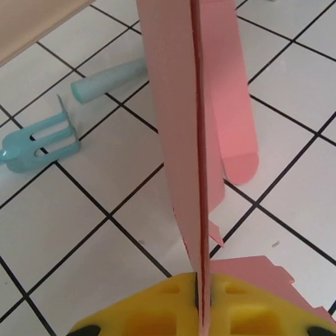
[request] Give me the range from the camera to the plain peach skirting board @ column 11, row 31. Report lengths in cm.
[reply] 49.3
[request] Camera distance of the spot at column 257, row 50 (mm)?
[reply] 391
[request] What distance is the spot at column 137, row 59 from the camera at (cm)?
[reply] 40.0
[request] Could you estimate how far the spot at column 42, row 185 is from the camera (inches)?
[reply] 14.1
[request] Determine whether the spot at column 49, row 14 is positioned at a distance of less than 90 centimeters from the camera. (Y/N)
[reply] Y.
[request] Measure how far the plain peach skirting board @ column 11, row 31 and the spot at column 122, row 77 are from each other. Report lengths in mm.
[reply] 218
